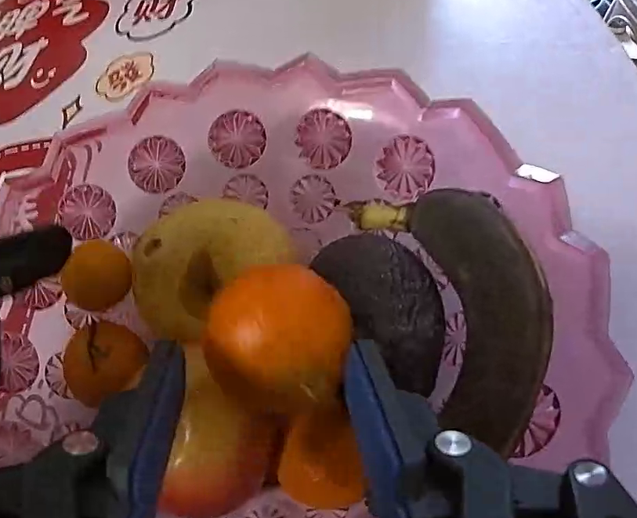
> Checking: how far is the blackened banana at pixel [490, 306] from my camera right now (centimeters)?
15.7 cm
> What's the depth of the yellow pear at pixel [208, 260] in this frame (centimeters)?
17.9 cm
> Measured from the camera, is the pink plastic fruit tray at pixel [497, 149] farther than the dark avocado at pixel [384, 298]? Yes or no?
yes
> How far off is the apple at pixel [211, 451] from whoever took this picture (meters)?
0.141 m
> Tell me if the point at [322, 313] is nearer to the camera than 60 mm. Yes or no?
no
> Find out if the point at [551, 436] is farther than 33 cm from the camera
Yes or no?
no
